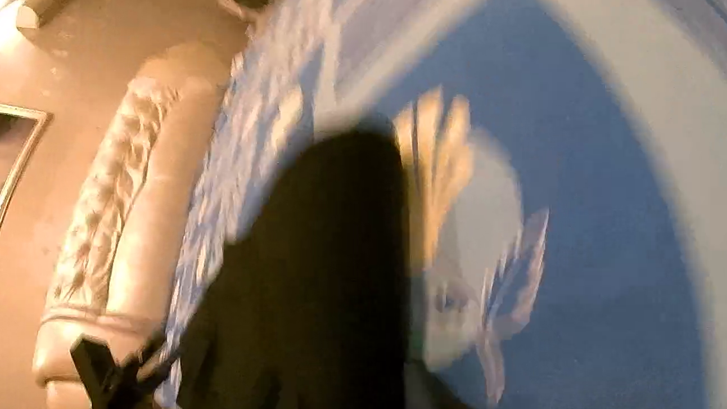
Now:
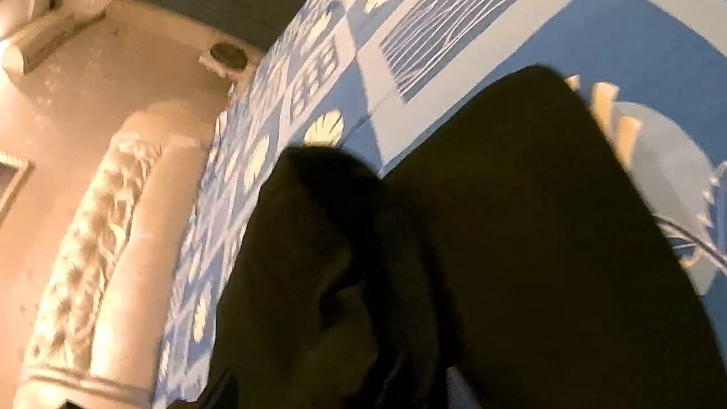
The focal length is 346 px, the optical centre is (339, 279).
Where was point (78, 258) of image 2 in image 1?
[97, 203]
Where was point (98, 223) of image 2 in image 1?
[115, 168]
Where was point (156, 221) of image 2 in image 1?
[171, 162]
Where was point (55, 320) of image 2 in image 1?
[75, 262]
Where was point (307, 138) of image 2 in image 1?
[281, 109]
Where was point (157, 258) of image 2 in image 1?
[172, 198]
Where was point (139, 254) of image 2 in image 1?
[154, 194]
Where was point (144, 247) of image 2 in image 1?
[159, 188]
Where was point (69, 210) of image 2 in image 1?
[88, 155]
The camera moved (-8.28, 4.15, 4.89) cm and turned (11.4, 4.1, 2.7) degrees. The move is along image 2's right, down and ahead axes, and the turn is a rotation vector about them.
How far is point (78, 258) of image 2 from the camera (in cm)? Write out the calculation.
In image 1: (97, 203)
Lens distortion: too large to triangulate
Depth ≈ 114.2 cm
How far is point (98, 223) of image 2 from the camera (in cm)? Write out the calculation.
In image 1: (115, 168)
Lens distortion: too large to triangulate
Depth ≈ 124.9 cm
